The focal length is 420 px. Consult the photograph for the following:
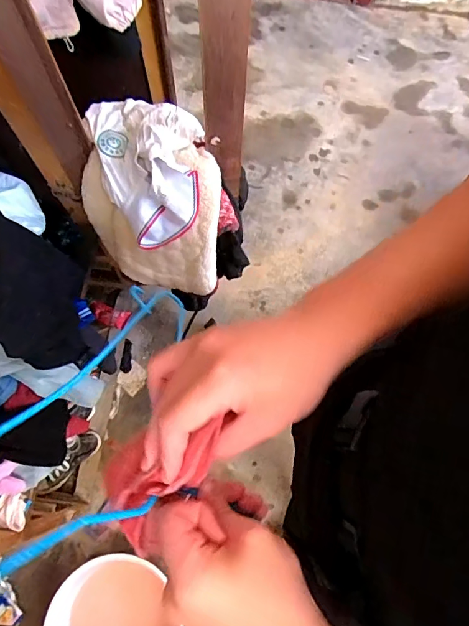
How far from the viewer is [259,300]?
150.9cm

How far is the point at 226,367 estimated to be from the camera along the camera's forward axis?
26.3cm

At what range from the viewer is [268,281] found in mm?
1522

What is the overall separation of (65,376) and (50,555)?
66.8 cm

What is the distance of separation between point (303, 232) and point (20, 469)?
115.1 cm

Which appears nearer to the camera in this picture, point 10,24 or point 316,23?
point 10,24

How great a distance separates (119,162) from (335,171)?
3.590ft

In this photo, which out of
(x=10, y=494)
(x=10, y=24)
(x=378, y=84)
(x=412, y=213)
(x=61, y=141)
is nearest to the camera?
(x=10, y=24)

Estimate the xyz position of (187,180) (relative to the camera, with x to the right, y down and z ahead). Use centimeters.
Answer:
(-8.7, -24.7, 78.3)

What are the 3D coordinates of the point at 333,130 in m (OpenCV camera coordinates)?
(0.400, -0.733, 1.697)

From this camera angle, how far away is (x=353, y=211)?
1.58 meters

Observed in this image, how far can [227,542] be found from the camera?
11.19 inches

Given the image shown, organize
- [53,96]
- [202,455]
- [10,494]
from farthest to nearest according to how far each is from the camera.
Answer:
[10,494] > [53,96] > [202,455]

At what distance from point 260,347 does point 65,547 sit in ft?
4.11

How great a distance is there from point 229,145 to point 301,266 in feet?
2.44

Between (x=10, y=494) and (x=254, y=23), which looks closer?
(x=10, y=494)

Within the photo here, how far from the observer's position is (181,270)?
2.922 ft

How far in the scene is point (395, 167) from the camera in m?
1.67

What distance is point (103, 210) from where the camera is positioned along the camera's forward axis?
0.84 metres

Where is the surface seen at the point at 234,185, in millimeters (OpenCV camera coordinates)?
(1, -279, 922)

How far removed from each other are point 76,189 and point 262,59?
4.009 feet

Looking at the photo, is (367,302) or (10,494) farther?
(10,494)

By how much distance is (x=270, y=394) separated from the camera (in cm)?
27.2
